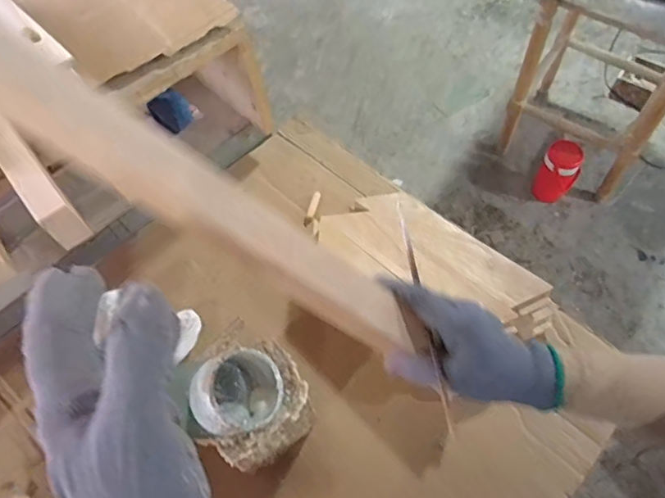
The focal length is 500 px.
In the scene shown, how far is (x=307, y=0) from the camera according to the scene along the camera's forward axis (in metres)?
2.368

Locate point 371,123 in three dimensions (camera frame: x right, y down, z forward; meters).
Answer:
(0.149, -0.469, 1.861)

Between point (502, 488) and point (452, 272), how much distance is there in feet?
0.942

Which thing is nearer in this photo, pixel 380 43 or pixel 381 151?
pixel 381 151

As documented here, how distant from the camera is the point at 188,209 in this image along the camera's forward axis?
1.025ft

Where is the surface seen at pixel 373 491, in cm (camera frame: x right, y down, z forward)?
(5.3, 31.3, 64.3)

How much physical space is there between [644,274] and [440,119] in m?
0.913

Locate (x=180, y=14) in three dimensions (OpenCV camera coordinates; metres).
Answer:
(-0.204, -0.319, 0.700)

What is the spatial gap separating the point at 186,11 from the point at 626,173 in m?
1.638

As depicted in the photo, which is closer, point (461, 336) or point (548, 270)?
point (461, 336)

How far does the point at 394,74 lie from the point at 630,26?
0.931 m

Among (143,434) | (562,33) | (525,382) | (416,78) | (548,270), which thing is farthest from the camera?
(416,78)

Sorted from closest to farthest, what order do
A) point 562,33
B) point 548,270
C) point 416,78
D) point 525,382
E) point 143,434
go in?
point 143,434
point 525,382
point 548,270
point 562,33
point 416,78

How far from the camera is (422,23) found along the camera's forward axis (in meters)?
2.219

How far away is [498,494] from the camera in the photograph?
628mm

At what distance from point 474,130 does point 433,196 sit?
322 millimetres

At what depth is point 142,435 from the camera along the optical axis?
216 millimetres

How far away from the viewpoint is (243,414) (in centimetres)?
56.1

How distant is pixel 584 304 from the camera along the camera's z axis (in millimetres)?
1541

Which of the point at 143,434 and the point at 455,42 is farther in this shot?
the point at 455,42

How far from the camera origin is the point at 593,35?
6.478 feet

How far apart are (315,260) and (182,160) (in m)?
0.104

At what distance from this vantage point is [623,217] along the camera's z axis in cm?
168.3
